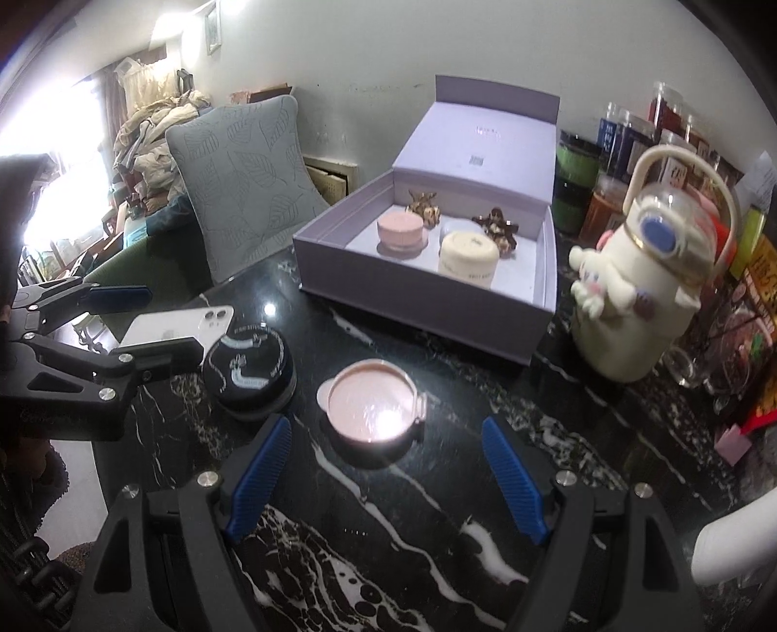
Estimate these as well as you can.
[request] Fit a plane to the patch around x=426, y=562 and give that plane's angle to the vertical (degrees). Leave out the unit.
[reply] 90
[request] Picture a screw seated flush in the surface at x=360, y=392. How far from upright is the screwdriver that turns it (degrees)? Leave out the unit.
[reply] 2
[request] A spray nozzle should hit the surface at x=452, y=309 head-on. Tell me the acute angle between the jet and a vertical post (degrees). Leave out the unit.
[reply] 89
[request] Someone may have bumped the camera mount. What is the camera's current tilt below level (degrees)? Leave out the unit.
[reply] 45
